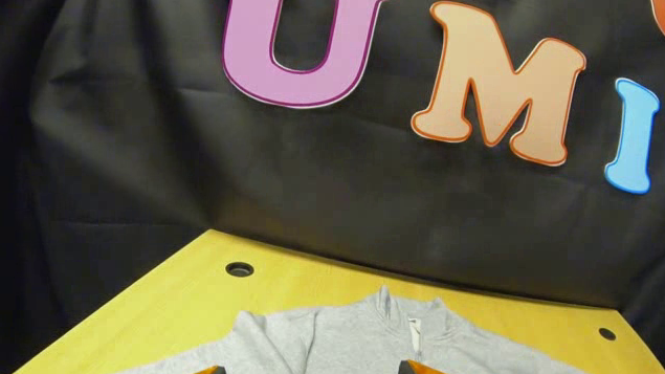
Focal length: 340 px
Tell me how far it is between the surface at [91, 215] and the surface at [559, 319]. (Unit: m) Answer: About 1.023 meters.
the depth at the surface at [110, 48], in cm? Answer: About 51.4 centimeters.
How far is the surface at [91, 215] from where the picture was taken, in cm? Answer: About 58.1 centimeters.
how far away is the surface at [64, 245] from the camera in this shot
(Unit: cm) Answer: About 56.8 centimeters.
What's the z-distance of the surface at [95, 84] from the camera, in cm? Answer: About 52.6 centimeters.
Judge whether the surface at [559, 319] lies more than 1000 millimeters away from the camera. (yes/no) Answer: No.
